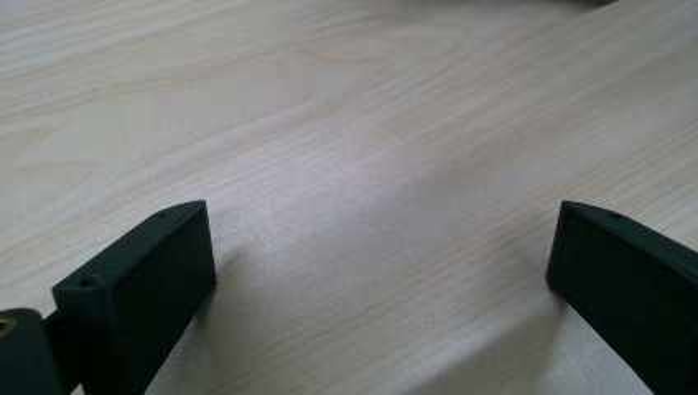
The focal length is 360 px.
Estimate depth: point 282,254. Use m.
Depth: 0.133m.
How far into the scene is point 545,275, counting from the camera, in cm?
It's 13.0cm away.
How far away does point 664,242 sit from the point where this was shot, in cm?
Point 664,242 sits about 7.4cm away.
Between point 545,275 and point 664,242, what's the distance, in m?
Approximately 0.059m.
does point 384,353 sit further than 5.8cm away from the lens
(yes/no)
yes
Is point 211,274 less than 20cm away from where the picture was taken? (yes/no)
yes
